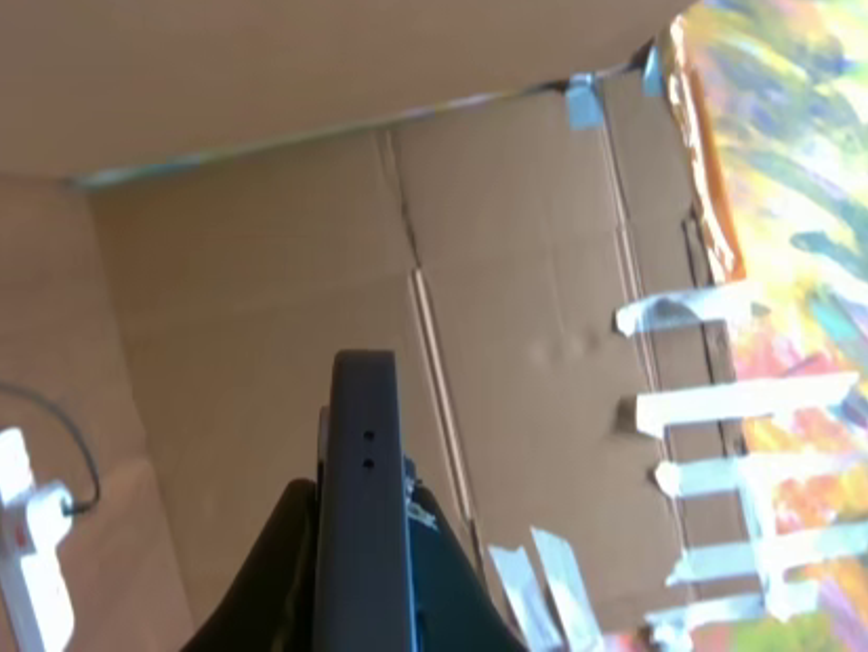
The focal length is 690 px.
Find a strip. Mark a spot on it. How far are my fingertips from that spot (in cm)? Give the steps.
Where the fingertips would meet: at (363, 516), depth ≈ 9.5 cm
Strip: at (768, 396), depth ≈ 97.1 cm
Forward = object depth - fingertip depth = 97.1 - 9.5 = 87.6 cm
Right of the fingertips ≈ 57.1 cm
Down from the fingertips ≈ 14.0 cm
Total distance = sqrt(forward^2 + right^2 + down^2) = sqrt(87.6^2 + 57.1^2 + 14.0^2) = 105.5 cm
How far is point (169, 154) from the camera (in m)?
0.867
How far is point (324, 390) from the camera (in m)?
0.979
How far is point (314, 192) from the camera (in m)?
0.955
